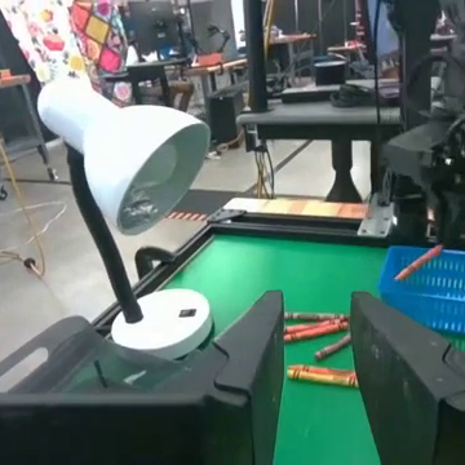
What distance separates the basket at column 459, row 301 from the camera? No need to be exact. 47 centimetres
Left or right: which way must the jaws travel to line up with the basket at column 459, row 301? right
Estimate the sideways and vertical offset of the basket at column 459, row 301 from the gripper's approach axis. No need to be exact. 19 centimetres right, then 17 centimetres down
